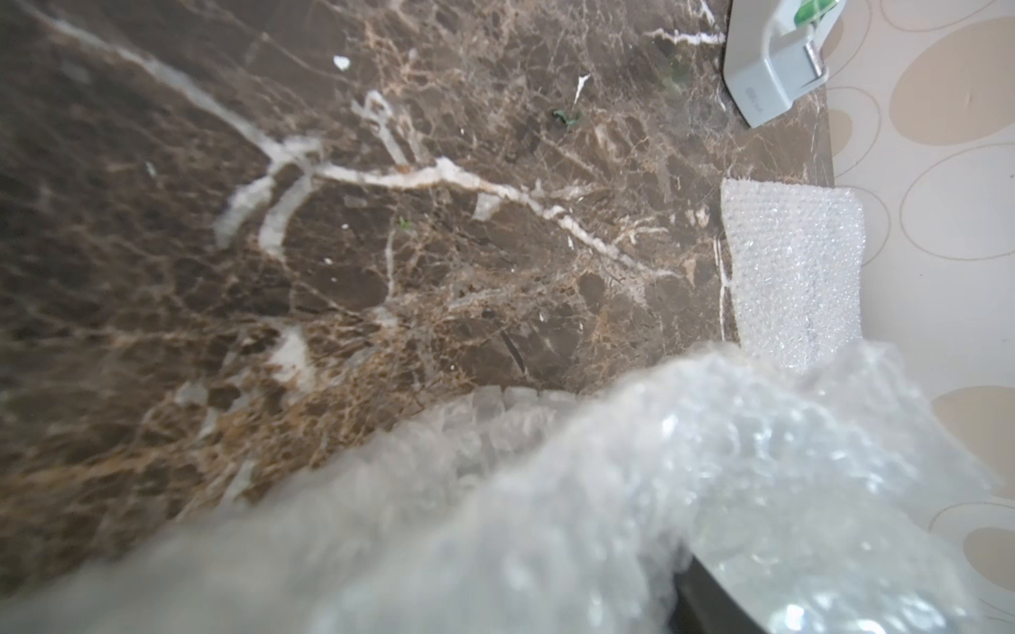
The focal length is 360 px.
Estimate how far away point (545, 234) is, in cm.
13.9
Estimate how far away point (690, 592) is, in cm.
6.3
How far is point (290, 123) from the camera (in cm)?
9.1
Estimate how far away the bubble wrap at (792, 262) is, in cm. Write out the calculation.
Actual span ≈ 13.8 cm
Opposite edges: (792, 185), (792, 368)
Span in the image = 368 − 185 = 183 px
Distance = focal length × actual span / span in the image = 360 × 13.8 / 183 = 27.1 cm
